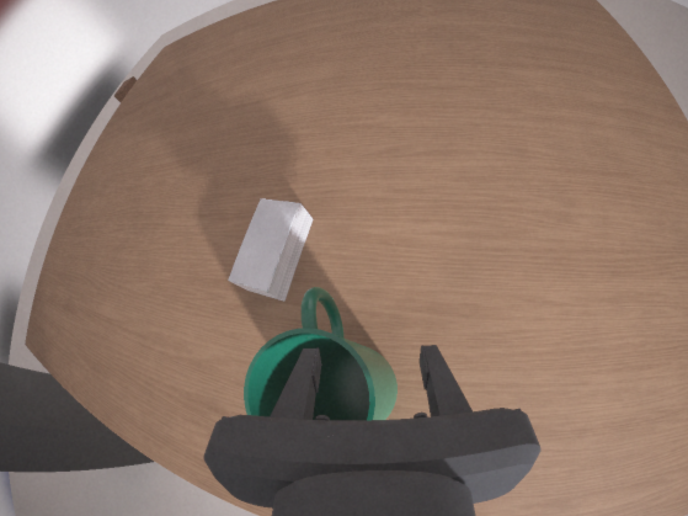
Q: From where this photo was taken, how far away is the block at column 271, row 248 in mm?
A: 281 millimetres
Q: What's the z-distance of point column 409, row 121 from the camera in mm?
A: 338 millimetres
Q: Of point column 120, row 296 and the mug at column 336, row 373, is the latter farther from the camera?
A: nope
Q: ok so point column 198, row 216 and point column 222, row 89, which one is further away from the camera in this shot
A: point column 222, row 89
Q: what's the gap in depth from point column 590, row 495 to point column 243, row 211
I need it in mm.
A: 208 millimetres
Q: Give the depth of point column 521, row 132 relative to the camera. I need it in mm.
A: 292 millimetres
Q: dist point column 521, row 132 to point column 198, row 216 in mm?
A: 415 millimetres
